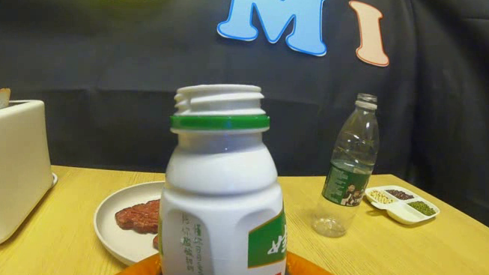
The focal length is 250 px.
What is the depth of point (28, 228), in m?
0.22
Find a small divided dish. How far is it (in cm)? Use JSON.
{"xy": [402, 203], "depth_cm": 40.5}
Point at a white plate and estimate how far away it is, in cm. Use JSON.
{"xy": [113, 226], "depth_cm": 26.0}
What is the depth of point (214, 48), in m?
0.53
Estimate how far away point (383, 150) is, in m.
0.82
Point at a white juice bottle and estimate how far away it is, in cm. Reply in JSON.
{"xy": [222, 214], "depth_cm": 8.0}
